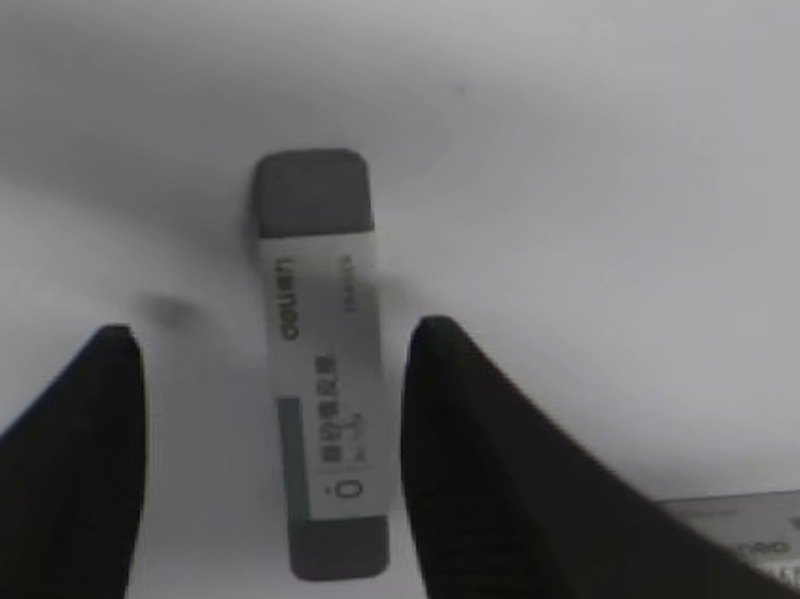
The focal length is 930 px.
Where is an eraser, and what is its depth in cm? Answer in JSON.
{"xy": [311, 191], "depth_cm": 12.7}
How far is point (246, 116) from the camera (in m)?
0.130
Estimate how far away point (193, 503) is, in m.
0.148
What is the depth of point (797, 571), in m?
0.132
